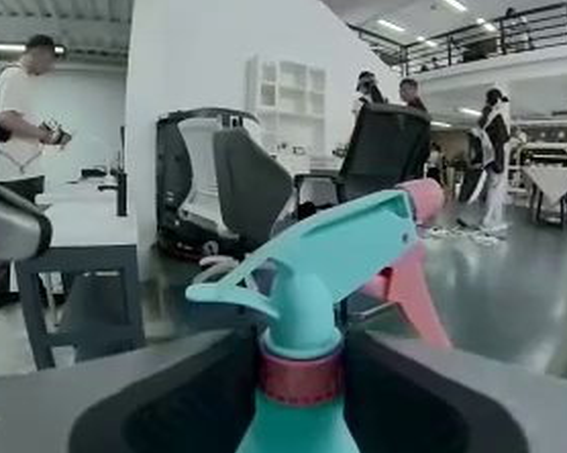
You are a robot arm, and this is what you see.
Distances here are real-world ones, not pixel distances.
The vector from point (143, 109) to point (353, 166) has a length of 1.86 meters.
Checking point (143, 109) against point (121, 300), the one with less depth is point (121, 300).
A string stretched from point (415, 117) to point (86, 29) would measure 4.55 meters.
The estimated depth of point (58, 296) from the camera is 1.74 meters.
As far as I can tell, point (353, 166) is 1.32 meters from the camera.
As far as I can tell, point (415, 117) is 1.29 meters from the camera.
